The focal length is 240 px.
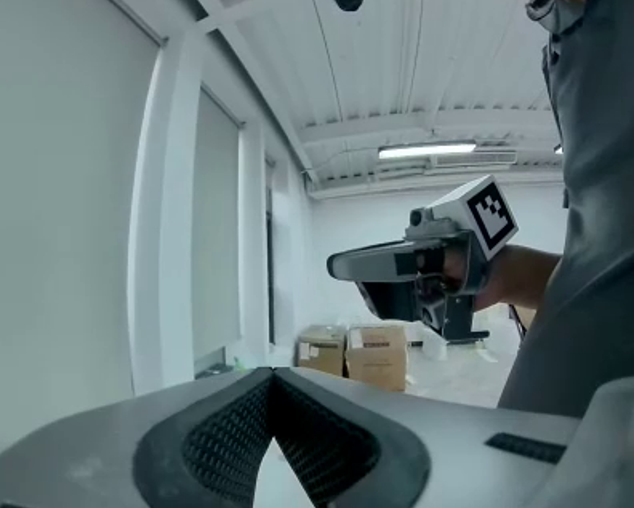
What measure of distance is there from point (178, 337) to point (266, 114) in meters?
2.112

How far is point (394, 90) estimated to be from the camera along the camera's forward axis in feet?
7.015

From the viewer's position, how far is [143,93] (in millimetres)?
865

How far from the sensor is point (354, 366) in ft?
7.714

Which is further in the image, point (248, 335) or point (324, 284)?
point (324, 284)

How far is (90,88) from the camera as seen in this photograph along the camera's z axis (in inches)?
22.67

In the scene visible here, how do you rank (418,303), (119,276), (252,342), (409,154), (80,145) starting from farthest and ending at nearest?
1. (409,154)
2. (252,342)
3. (119,276)
4. (80,145)
5. (418,303)

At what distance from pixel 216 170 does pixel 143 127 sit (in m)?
0.691

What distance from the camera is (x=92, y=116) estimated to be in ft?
2.000

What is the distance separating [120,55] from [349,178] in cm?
377.7

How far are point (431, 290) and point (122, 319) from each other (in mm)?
1082

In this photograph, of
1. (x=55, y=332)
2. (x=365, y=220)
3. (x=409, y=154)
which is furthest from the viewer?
(x=365, y=220)

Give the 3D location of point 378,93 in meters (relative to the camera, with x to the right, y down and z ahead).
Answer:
(0.670, -1.575, 2.176)

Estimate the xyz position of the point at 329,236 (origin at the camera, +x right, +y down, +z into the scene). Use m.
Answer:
(0.205, -0.294, 4.071)

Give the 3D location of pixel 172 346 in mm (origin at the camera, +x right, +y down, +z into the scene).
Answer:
(-591, 400, 856)

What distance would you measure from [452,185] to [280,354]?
3.664 metres

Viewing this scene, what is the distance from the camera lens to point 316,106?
230.7 cm

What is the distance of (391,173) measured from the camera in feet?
12.773

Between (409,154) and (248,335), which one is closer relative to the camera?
(248,335)

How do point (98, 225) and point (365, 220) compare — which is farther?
point (365, 220)

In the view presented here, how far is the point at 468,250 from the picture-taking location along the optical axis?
0.731 feet

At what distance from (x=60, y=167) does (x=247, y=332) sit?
1637 mm

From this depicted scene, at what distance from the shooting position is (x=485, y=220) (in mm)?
220
